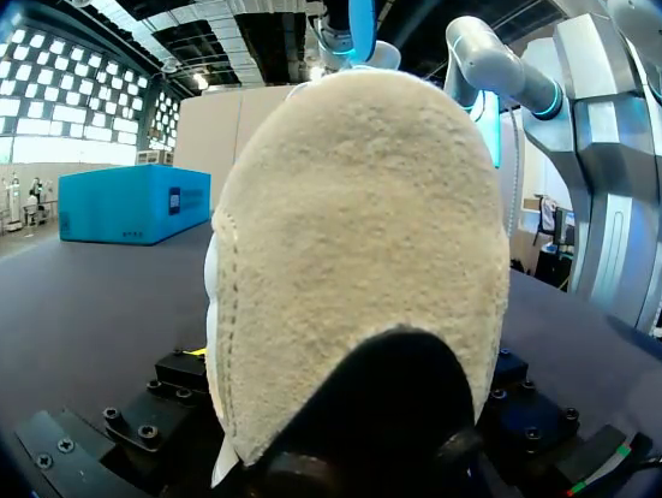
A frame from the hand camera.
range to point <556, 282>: 1.657 m
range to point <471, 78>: 0.369 m
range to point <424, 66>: 4.264 m
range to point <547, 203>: 2.013 m
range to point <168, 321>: 0.164 m
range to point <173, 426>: 0.047 m
